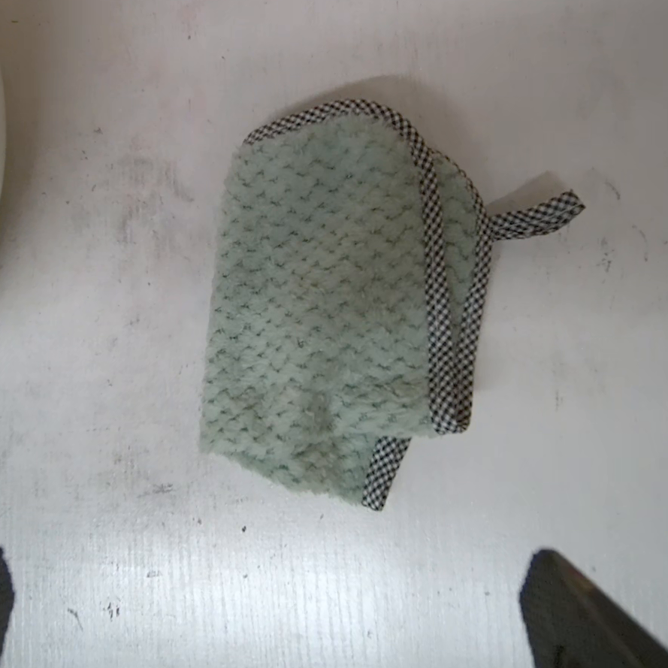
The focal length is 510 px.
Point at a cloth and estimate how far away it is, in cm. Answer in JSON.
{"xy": [321, 309], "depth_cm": 20.7}
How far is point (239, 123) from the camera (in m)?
0.244
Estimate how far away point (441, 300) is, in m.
0.208
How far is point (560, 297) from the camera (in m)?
0.213
